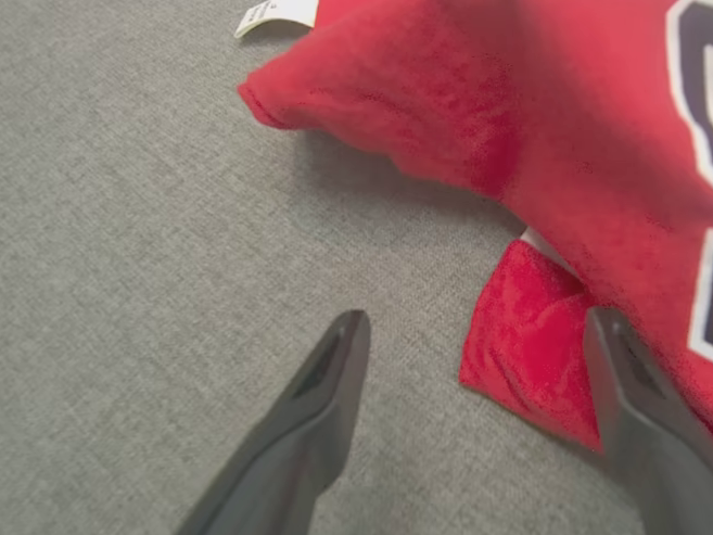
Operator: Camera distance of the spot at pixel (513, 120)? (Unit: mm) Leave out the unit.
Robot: 112
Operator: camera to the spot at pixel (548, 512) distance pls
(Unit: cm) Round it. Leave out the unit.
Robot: 10
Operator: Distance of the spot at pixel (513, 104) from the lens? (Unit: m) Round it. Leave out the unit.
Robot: 0.11
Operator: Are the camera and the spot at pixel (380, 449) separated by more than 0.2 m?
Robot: nope
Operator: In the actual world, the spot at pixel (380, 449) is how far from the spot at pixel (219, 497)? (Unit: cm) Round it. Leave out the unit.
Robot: 5
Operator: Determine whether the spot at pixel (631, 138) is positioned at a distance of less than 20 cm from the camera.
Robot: yep
